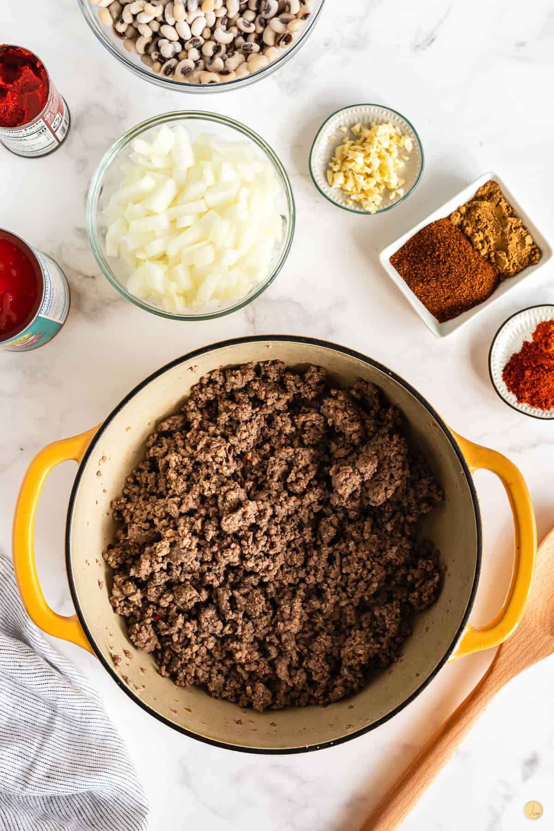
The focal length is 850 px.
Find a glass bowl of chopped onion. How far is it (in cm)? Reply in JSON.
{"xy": [191, 215], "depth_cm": 54.4}
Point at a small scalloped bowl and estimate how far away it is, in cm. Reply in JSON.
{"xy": [330, 148], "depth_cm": 60.2}
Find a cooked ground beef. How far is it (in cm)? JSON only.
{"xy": [276, 538], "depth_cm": 55.9}
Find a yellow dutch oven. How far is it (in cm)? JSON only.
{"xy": [192, 701], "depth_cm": 55.8}
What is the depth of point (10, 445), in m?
0.618
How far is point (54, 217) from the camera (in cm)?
60.7
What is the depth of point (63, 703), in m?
0.603
